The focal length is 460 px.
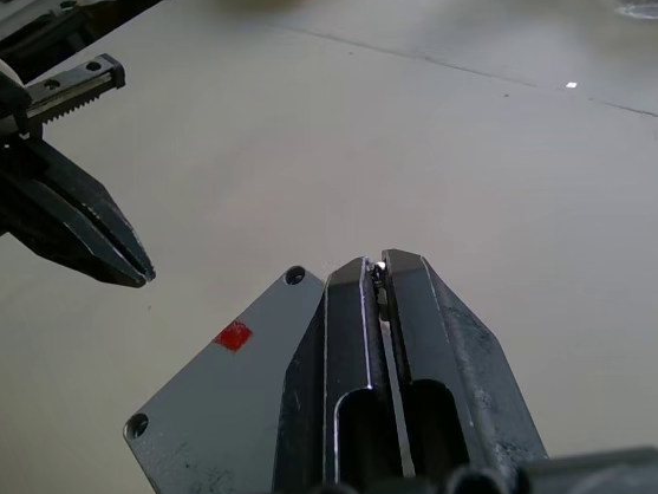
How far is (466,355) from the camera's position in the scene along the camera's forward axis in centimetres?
6.4

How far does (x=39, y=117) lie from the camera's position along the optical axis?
0.561 feet

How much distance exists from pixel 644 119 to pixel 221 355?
0.830 ft

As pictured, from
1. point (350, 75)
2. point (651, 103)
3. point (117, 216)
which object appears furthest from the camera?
point (350, 75)

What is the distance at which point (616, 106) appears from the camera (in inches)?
9.99

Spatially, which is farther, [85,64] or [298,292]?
[85,64]

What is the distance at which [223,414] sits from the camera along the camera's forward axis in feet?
0.345

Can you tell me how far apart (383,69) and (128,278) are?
24.9 cm

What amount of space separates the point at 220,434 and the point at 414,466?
55mm

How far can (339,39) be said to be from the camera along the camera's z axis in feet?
1.261

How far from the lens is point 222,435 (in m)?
0.103

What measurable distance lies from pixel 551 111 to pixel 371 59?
143 mm

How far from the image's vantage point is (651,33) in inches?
10.89

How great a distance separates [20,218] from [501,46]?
12.00 inches

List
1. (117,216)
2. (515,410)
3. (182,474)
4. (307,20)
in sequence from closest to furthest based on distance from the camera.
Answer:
(515,410) < (182,474) < (117,216) < (307,20)

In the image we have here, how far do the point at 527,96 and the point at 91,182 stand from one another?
243 millimetres

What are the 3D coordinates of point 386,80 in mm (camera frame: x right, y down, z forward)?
(41, -117, 325)

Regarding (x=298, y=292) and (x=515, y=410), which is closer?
(x=515, y=410)

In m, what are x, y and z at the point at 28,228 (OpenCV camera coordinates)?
(-0.103, -0.006, 0.160)

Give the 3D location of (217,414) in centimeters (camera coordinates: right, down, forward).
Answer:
(-2.6, 3.8, 10.6)

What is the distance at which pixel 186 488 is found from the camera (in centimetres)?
9.7

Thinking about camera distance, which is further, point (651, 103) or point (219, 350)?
point (651, 103)

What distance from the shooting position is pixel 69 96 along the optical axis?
17.9 centimetres
